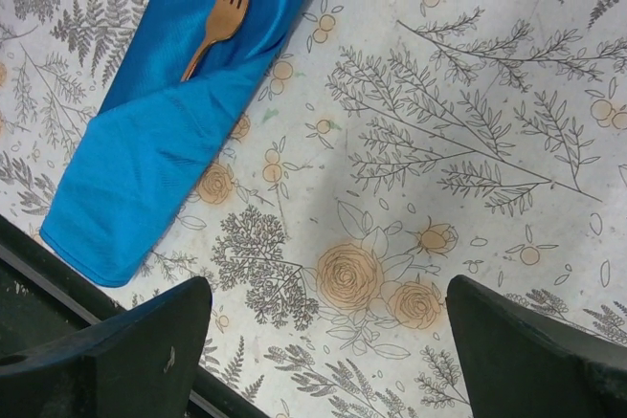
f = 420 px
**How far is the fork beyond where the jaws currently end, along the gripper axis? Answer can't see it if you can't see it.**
0.169 m.

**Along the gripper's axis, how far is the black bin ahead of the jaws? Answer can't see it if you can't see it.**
can't see it

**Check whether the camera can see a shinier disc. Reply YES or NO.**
NO.

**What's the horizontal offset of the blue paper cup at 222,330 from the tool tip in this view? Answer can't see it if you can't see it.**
can't see it

